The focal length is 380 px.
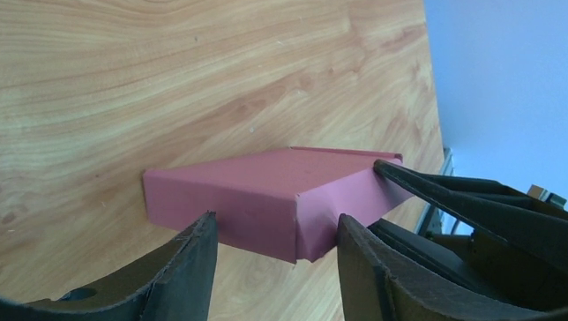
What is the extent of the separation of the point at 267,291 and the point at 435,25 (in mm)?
630

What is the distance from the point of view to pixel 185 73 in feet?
0.657

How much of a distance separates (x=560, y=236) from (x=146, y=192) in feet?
0.573

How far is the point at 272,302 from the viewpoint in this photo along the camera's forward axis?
25.2cm

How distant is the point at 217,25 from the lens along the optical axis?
22.3 cm

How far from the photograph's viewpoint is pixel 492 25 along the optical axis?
661 millimetres

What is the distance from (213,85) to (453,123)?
660 mm

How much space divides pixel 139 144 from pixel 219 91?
64 mm

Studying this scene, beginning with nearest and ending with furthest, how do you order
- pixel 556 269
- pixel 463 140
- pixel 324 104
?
pixel 556 269, pixel 324 104, pixel 463 140

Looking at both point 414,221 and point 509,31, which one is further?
point 509,31

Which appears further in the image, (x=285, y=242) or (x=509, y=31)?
(x=509, y=31)

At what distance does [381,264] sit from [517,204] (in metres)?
0.137

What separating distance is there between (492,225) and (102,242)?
16.6cm

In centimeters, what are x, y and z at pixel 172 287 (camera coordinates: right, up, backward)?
(-2.5, -2.8, -8.3)

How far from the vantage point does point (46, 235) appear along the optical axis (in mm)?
137

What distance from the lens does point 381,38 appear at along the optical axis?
467mm

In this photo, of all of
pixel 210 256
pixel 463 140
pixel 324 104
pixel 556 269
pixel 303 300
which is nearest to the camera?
pixel 210 256

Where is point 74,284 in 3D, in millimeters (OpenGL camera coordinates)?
(-82, -48, -145)

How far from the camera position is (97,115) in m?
0.158

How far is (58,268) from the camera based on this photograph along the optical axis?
0.140m

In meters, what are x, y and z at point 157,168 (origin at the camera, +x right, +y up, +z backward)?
(-0.061, -0.004, -0.181)

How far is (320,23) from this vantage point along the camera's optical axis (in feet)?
1.090

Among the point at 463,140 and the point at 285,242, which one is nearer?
the point at 285,242
